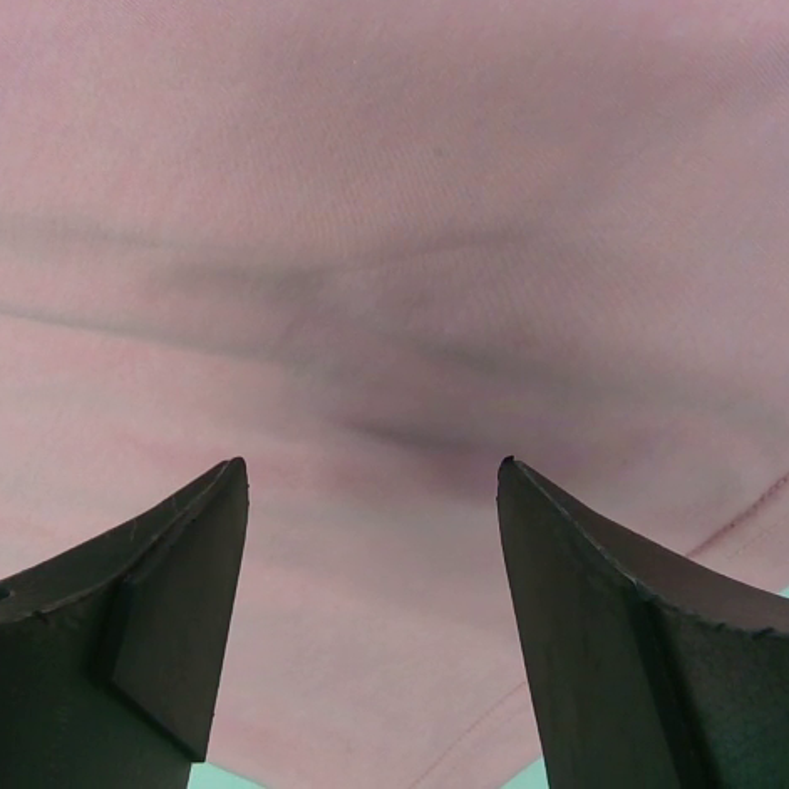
From the fingertips, the distance to the pink cloth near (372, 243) comes to 53 millimetres.
